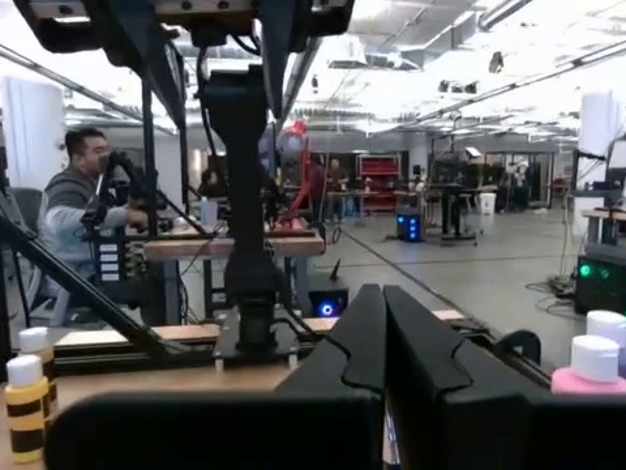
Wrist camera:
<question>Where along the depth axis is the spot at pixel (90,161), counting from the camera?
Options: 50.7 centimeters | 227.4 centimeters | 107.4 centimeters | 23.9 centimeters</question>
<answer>227.4 centimeters</answer>
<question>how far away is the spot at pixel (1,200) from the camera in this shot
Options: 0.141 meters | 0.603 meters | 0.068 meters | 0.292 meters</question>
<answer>0.603 meters</answer>
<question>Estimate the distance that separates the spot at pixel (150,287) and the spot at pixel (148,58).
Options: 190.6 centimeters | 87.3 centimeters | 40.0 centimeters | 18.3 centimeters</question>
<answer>190.6 centimeters</answer>
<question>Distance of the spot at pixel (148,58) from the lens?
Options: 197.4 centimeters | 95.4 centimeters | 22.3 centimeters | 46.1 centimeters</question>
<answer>22.3 centimeters</answer>
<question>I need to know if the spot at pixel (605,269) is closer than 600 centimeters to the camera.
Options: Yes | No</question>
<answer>Yes</answer>
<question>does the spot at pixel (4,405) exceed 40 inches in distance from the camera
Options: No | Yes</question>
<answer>No</answer>
